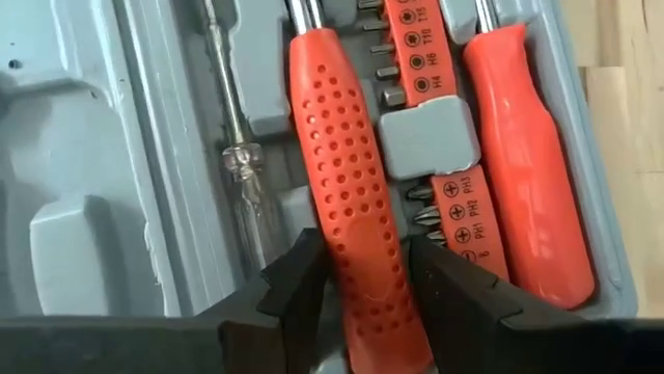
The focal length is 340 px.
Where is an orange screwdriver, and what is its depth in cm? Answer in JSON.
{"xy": [524, 178], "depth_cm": 9.5}
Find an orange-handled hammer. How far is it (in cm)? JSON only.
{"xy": [348, 156], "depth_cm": 9.3}
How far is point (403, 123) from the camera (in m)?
0.098
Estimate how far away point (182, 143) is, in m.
0.088
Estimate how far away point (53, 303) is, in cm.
9.3
